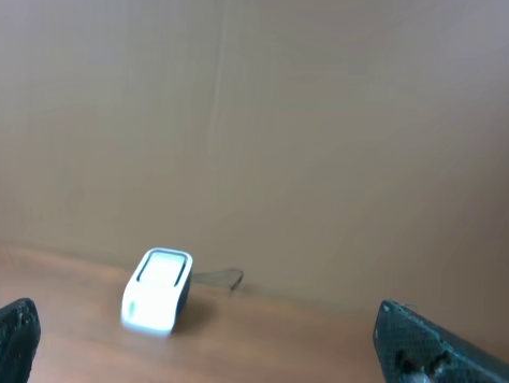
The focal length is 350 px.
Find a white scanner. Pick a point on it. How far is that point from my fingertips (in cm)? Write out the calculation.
Where the fingertips would meet: pixel (206, 316), depth ≈ 9.5 cm
White scanner: pixel (157, 291), depth ≈ 54.6 cm
Forward = object depth - fingertip depth = 54.6 - 9.5 = 45.1 cm
Right of the fingertips ≈ -7.8 cm
Down from the fingertips ≈ 12.6 cm
Total distance = sqrt(forward^2 + right^2 + down^2) = sqrt(45.1^2 + (-7.8)^2 + 12.6^2) = 47.5 cm
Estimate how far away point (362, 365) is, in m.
0.500
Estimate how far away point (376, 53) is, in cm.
55.3
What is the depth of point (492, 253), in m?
0.561
